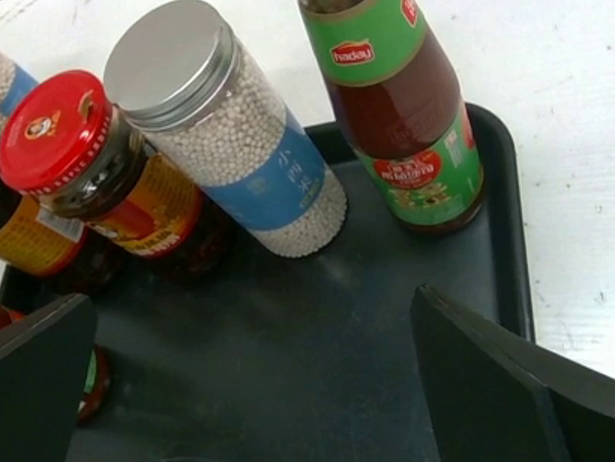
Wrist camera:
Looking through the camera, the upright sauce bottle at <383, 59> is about 21 cm away.
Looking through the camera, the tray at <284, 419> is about 31 cm away.
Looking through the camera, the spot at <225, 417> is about 32 cm away.
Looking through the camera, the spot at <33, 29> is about 58 cm away.
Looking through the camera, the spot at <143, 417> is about 34 cm away.
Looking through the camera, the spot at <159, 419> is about 34 cm away.
